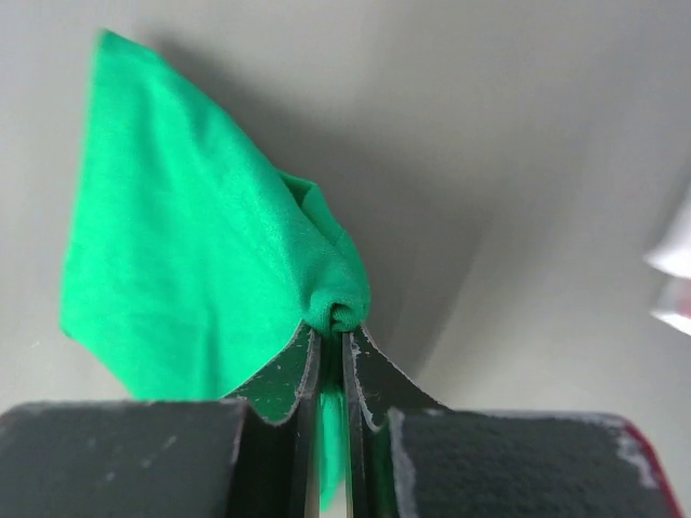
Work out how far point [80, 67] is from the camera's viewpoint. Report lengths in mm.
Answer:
Estimated at 267 mm.
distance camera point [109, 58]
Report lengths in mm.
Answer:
About 229 mm.
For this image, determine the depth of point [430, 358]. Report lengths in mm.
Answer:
Estimated at 224 mm.
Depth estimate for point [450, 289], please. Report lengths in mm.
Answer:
I'd say 212 mm.
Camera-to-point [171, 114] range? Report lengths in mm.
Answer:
Approximately 225 mm.
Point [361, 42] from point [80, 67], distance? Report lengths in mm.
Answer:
roughly 190 mm
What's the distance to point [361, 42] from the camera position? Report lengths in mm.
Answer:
Depth: 201 mm.
